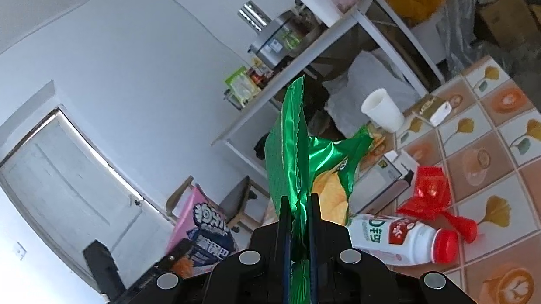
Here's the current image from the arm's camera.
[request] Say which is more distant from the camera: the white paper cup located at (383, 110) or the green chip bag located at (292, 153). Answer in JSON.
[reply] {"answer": "white paper cup"}
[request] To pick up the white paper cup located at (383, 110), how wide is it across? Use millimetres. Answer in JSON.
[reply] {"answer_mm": 68}
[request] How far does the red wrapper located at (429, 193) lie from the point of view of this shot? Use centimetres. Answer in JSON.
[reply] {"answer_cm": 36.8}
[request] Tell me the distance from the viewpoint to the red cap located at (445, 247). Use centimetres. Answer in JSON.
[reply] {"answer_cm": 26.5}
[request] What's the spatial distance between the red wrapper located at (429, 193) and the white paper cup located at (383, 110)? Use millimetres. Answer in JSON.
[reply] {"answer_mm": 254}
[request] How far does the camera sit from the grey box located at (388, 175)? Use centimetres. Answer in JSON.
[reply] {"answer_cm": 47.0}
